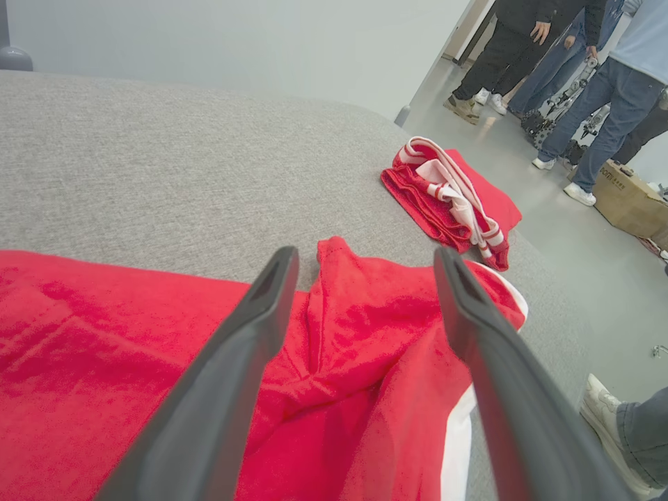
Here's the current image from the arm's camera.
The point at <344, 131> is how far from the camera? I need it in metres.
The depth is 0.424 metres.

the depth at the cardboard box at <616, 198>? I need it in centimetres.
Looks like 217.8 centimetres.

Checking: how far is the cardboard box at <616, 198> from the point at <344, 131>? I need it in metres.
It comes to 2.622 metres.

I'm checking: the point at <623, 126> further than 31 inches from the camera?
yes

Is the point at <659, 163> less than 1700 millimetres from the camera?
no

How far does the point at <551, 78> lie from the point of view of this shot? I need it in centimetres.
Roughly 311.6 centimetres.

